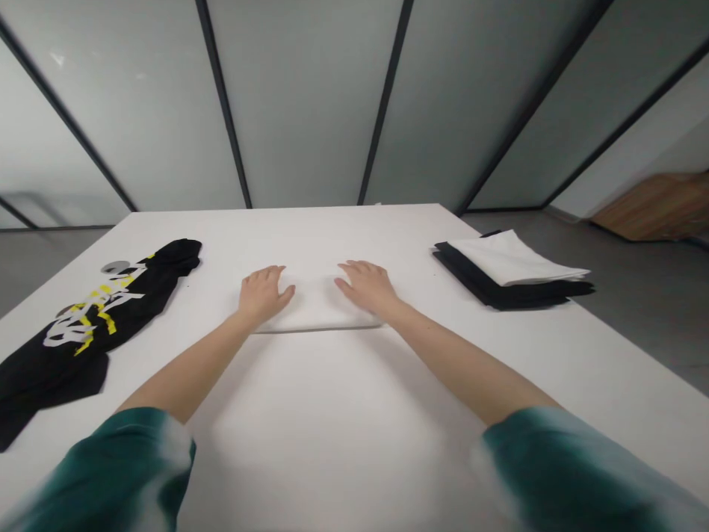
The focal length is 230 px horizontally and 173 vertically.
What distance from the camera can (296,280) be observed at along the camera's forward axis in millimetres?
509

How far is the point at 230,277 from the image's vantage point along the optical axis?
1.680ft

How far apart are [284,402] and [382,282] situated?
0.299 m

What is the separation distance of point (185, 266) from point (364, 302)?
1.538 feet

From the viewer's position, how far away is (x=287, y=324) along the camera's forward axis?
0.414 meters

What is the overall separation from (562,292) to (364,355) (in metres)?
0.474

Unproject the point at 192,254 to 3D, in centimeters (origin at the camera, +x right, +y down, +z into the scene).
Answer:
(-44.5, -4.3, 55.9)

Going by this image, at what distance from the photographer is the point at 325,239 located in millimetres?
714

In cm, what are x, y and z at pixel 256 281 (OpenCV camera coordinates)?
(-18.8, 4.0, 41.7)

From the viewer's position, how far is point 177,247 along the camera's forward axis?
0.566m

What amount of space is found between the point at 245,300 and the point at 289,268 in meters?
0.191

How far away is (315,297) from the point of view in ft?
1.555

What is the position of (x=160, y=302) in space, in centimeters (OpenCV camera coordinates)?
(-41.3, 10.5, 41.6)

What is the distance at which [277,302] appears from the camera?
0.397 m

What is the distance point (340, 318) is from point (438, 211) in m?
0.777

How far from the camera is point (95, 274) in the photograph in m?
0.466

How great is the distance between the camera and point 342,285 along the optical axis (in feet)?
1.474

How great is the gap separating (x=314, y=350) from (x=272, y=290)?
0.504 ft
